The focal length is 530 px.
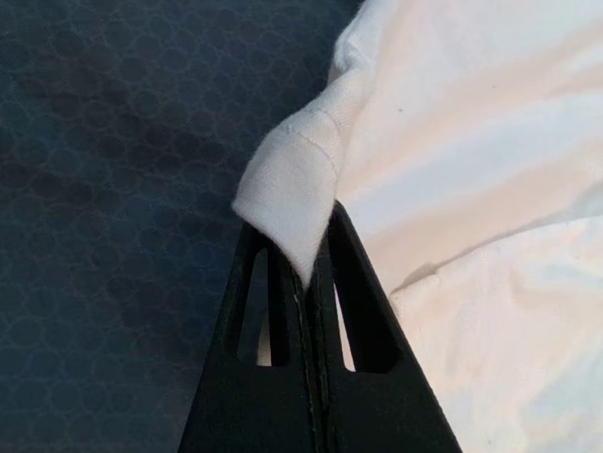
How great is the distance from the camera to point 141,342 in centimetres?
14.0

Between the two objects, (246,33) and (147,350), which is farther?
(246,33)

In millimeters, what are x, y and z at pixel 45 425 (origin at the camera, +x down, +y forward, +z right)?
(48, 122, -61)

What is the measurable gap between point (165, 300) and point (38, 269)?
0.116ft

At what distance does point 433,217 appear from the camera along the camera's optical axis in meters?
0.206

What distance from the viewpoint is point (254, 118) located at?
168mm

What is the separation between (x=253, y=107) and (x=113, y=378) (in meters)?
0.091

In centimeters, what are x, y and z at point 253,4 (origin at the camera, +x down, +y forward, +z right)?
(-7.2, 17.1, -1.6)

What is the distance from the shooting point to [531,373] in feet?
0.856

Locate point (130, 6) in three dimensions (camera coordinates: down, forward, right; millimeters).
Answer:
(-62, 144, -48)

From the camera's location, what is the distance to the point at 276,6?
0.583 feet

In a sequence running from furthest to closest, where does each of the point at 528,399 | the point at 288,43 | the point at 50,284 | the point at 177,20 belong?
1. the point at 528,399
2. the point at 288,43
3. the point at 177,20
4. the point at 50,284

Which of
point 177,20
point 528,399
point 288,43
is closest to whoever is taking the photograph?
point 177,20

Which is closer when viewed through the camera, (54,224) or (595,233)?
(54,224)

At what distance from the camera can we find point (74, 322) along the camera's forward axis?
0.129 m

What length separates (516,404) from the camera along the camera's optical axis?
0.824 ft

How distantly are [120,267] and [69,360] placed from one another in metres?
0.026

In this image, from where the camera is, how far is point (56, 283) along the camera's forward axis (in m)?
0.126

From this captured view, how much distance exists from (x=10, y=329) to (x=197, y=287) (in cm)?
5.1

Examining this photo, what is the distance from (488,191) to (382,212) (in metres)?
0.064

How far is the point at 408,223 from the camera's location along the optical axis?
0.196 metres

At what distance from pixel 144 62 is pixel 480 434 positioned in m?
0.196
